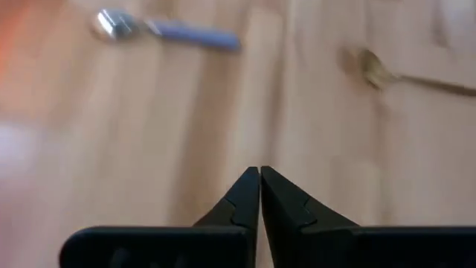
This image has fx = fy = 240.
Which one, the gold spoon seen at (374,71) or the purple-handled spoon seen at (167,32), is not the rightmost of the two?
the purple-handled spoon
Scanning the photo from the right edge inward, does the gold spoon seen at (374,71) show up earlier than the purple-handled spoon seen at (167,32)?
yes
